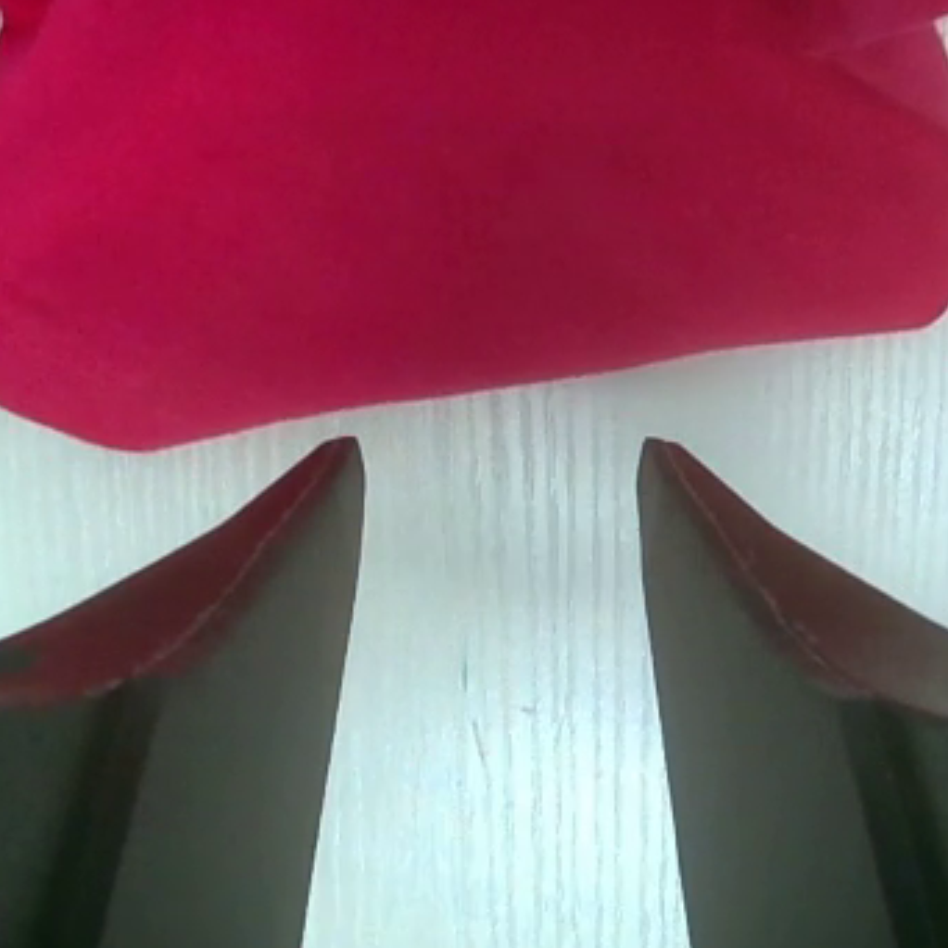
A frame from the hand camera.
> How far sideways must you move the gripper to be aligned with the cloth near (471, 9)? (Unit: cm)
It's 0.8 centimetres to the left.
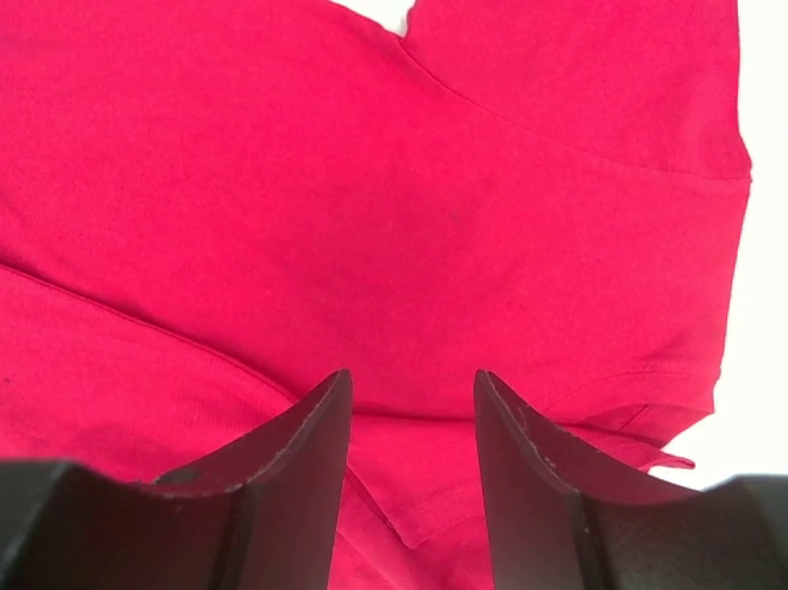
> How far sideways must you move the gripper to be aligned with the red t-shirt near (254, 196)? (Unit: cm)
It's 9.2 centimetres to the left.
